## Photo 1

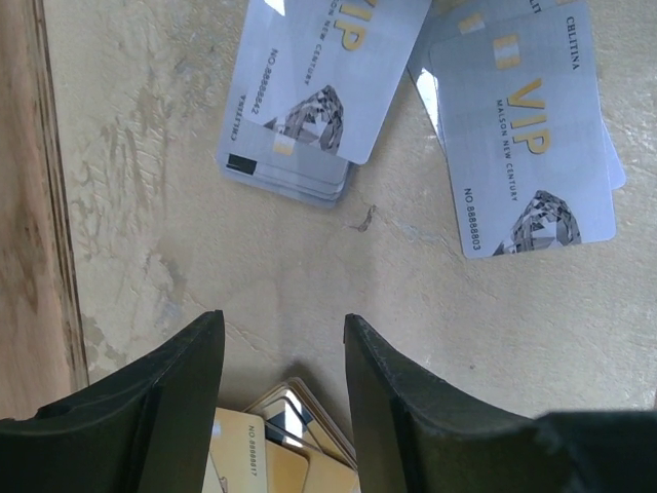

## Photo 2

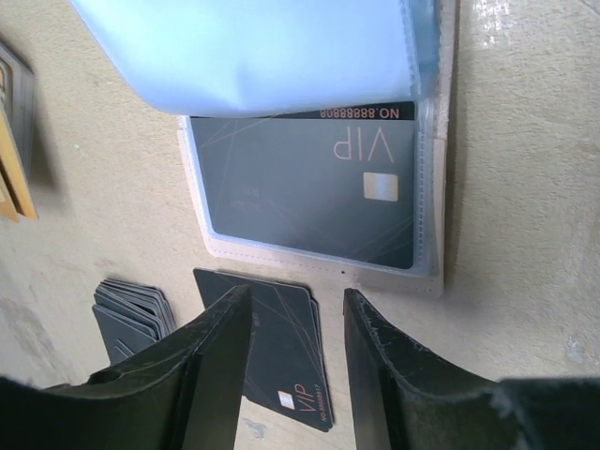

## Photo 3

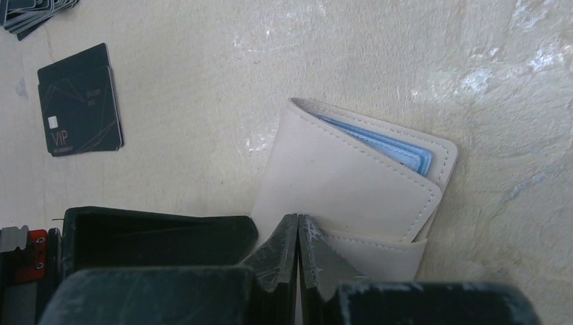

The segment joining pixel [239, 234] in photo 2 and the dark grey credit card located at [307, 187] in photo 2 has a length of 0.043 m.
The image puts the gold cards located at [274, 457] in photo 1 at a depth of 0.196 m.
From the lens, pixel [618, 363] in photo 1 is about 0.174 m away.
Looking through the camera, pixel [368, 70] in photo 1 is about 0.157 m away.
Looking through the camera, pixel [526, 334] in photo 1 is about 0.181 m away.
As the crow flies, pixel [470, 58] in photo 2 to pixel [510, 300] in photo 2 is 0.076 m.
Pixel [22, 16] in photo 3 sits 0.229 m from the camera.
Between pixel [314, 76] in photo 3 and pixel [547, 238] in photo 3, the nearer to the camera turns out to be pixel [547, 238] in photo 3.
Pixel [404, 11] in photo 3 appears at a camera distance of 0.130 m.
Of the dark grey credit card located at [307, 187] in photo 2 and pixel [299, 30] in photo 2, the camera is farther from the dark grey credit card located at [307, 187] in photo 2.
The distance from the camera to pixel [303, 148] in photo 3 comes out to 0.149 m.
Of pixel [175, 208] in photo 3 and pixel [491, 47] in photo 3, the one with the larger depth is pixel [175, 208] in photo 3.
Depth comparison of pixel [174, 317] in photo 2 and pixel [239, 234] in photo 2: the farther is pixel [174, 317] in photo 2.
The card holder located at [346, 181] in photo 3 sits 0.141 m from the camera.
